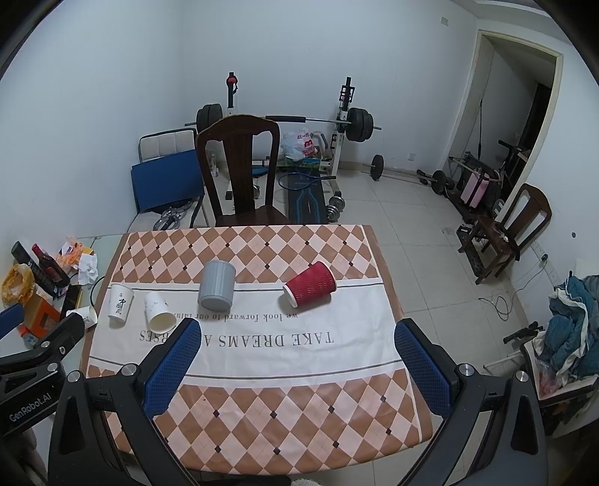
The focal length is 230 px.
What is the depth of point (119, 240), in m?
0.653
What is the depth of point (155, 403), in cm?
6.3
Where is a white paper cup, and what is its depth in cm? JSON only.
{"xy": [161, 319], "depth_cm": 46.2}
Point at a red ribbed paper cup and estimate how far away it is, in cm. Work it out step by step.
Pixel: (315, 282)
Opposite edges: (288, 298), (331, 273)
Apparent size = √((331 − 288)² + (298 − 273)²) = 50 px
Physical size ≈ 11.7 cm
Distance = focal length × physical size / apparent size = 230 × 11.7 / 50 = 53.8 cm
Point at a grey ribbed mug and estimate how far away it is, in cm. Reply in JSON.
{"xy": [217, 286], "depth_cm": 49.4}
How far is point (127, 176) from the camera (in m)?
1.026
